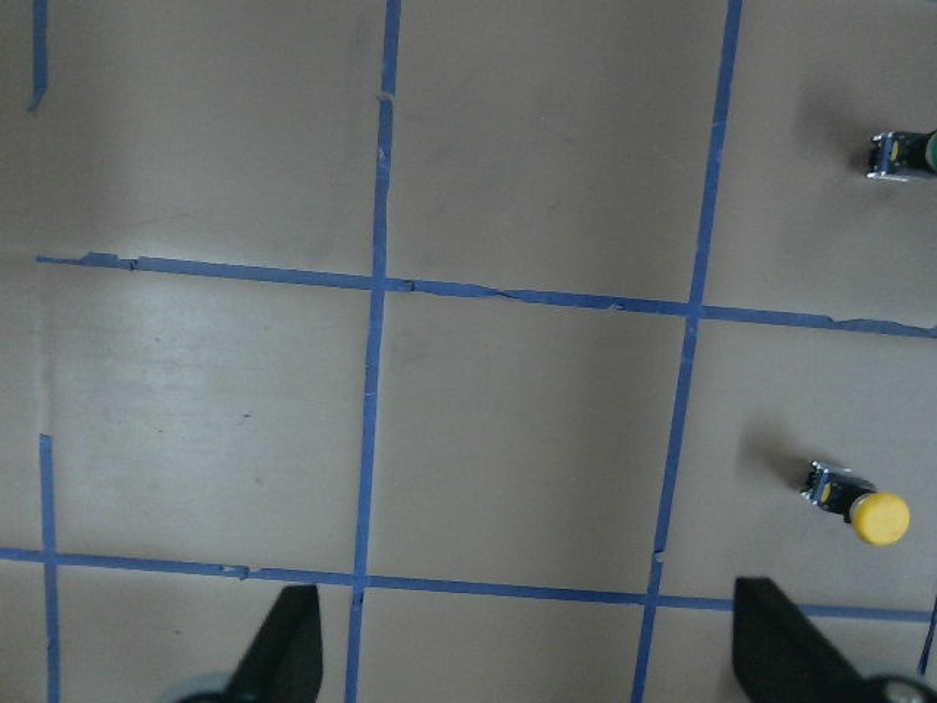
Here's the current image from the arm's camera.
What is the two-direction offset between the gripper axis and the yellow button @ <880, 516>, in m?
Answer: 0.267 m to the right and 0.088 m down
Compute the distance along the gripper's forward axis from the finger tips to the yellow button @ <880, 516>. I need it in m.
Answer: about 0.298 m
